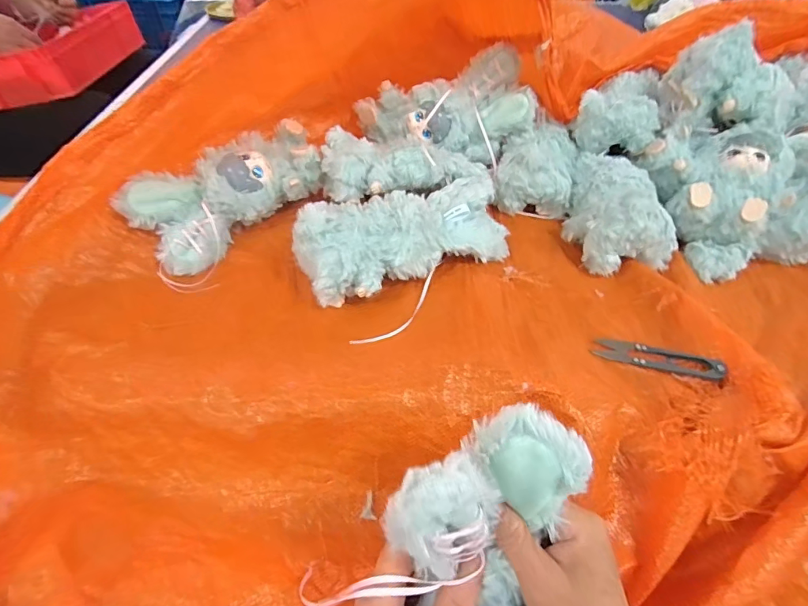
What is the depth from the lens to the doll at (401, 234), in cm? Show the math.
Edge pixels: (293, 252), (494, 192)
Real size across the line of sight ≈ 21.3 cm
Apparent size = sqrt((494 - 293)^2 + (252 - 192)^2) = 210 px
Focal length ≈ 460 px
Depth = focal length * real size / apparent size = 460 * 21.3 / 210 = 46.7 cm
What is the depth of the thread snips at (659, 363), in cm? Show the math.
Edge pixels: (593, 346), (727, 373)
Real size across the line of sight ≈ 12.2 cm
Apparent size = sqrt((727 - 593)^2 + (373 - 346)^2) = 137 px
Depth = focal length * real size / apparent size = 460 * 12.2 / 137 = 41.0 cm
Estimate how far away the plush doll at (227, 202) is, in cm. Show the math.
Edge pixels: (158, 261), (318, 147)
Real size across the line of sight ≈ 22.1 cm
Apparent size = sqrt((318 - 158)^2 + (261 - 147)^2) = 196 px
Depth = focal length * real size / apparent size = 460 * 22.1 / 196 = 51.9 cm
